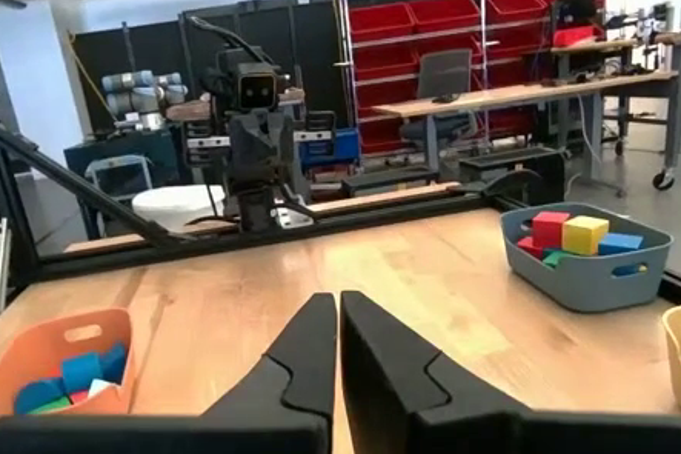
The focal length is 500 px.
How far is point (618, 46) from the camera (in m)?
3.488
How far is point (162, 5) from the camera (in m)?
4.444
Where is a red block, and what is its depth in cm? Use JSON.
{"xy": [549, 222], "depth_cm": 51.3}
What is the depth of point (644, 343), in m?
0.398
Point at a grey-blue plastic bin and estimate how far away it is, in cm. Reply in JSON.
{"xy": [583, 285], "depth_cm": 43.9}
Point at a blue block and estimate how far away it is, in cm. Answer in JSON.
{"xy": [80, 368], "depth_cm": 41.6}
